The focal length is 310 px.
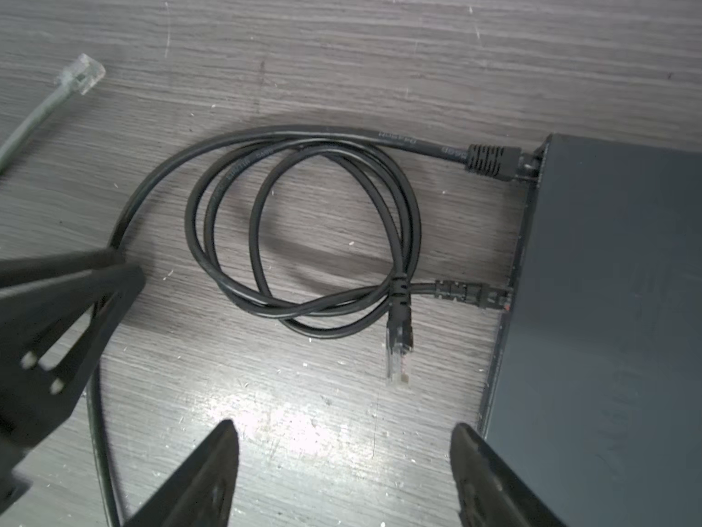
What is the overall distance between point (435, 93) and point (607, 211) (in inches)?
3.72

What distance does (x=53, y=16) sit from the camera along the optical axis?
0.19 metres

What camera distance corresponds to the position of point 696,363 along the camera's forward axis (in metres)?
0.13

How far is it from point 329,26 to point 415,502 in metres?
0.25

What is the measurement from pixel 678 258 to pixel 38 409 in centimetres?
28.9

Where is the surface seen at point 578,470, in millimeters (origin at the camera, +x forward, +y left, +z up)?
(139, -101, -86)

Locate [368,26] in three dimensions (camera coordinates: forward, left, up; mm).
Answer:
(165, -9, 119)

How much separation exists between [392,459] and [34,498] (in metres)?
0.26

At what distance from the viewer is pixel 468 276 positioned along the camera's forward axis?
0.17 m

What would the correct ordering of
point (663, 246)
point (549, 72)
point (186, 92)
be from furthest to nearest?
point (186, 92), point (549, 72), point (663, 246)

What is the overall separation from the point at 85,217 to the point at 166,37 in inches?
4.67

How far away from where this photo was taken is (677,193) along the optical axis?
0.415 ft

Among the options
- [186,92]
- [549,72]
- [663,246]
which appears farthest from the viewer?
[186,92]

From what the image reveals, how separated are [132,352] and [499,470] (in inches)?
8.56

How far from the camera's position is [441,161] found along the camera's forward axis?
6.42 inches

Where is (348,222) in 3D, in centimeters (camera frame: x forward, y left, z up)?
(17.2, 0.2, 2.1)

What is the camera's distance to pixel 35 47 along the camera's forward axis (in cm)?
19.7

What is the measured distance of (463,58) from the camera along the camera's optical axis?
15.9 centimetres

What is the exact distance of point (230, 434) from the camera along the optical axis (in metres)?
0.09

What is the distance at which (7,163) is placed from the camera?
20.2 centimetres

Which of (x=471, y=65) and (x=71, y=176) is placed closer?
(x=471, y=65)

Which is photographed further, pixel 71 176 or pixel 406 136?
pixel 71 176

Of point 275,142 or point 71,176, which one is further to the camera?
point 71,176
